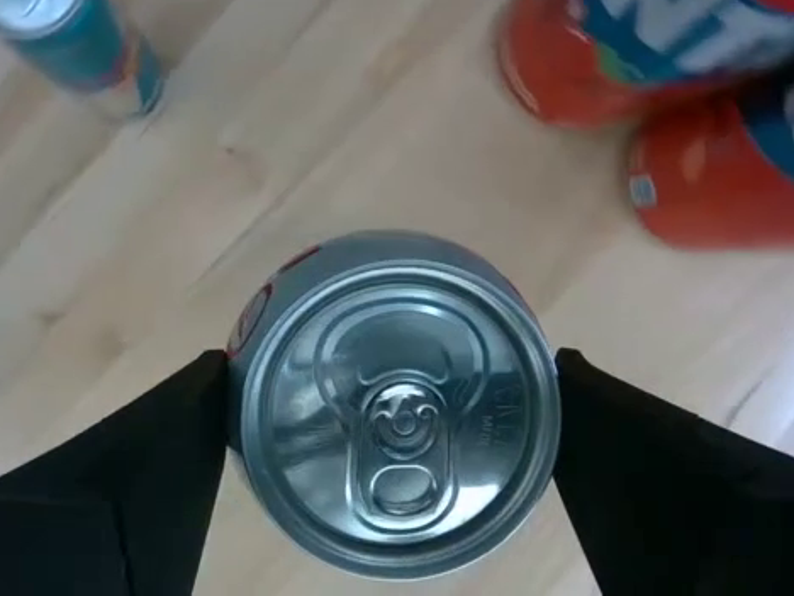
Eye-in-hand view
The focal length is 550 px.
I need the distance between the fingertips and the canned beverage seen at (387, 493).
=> 24 millimeters.
